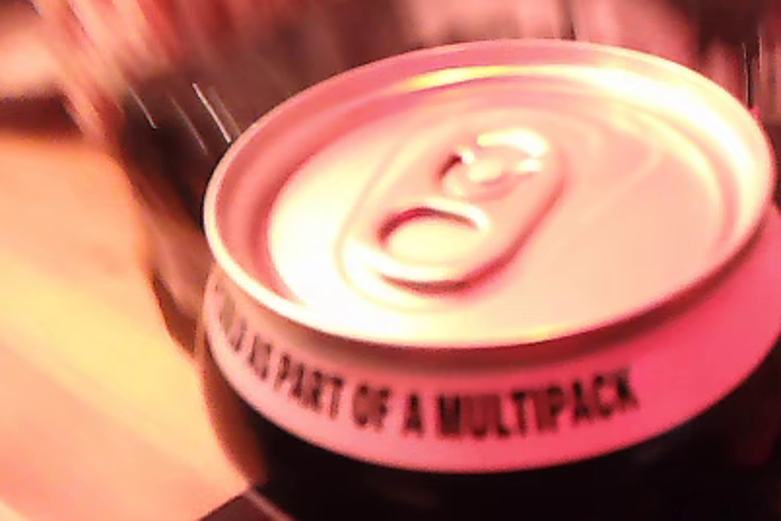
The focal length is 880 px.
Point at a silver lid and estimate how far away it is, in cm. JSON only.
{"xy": [498, 193], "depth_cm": 8.5}
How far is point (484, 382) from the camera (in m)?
0.071
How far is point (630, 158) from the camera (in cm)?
8.8
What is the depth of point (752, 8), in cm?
33.3
